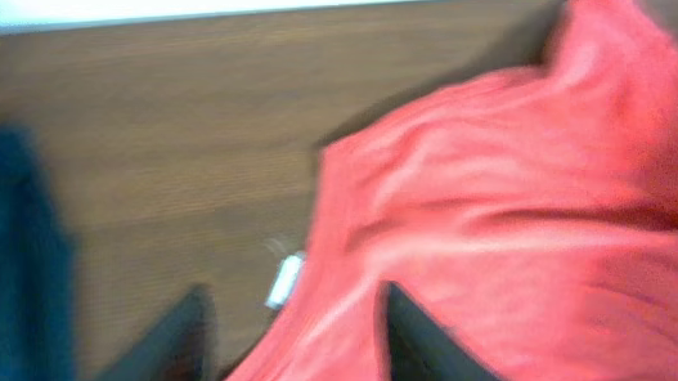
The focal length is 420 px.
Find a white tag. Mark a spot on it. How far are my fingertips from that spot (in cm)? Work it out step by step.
Where the fingertips would meet: pixel (295, 303), depth ≈ 9.5 cm
White tag: pixel (292, 263), depth ≈ 28.2 cm
Forward = object depth - fingertip depth = 28.2 - 9.5 = 18.7 cm
Right of the fingertips ≈ -0.4 cm
Down from the fingertips ≈ 3.9 cm
Total distance = sqrt(forward^2 + right^2 + down^2) = sqrt(18.7^2 + (-0.4)^2 + 3.9^2) = 19.1 cm
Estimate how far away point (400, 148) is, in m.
0.311
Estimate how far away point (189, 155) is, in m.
0.288
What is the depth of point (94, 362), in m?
0.250
